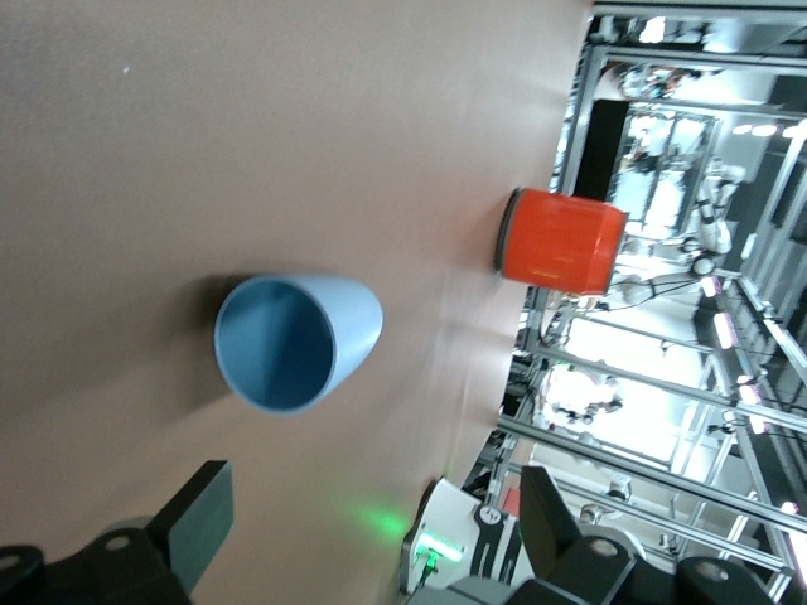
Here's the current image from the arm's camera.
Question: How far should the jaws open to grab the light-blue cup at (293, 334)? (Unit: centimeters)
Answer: For the light-blue cup at (293, 334), the width is 9.3cm.

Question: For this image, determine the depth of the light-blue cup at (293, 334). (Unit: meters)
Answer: The light-blue cup at (293, 334) sits 0.313m from the camera.

